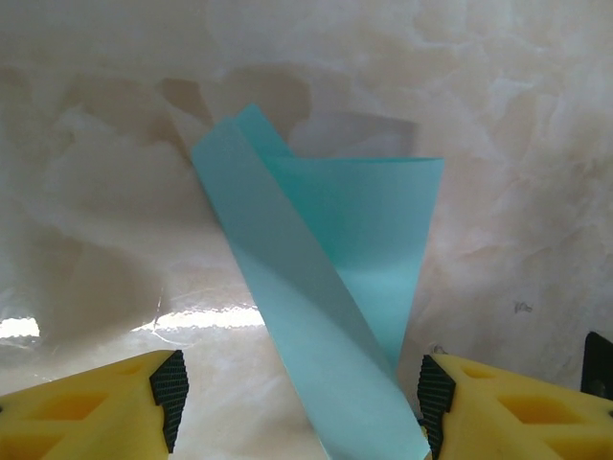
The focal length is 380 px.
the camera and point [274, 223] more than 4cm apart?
Yes.
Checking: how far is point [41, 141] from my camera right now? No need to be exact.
8cm or so.
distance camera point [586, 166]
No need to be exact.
Close to 17cm.
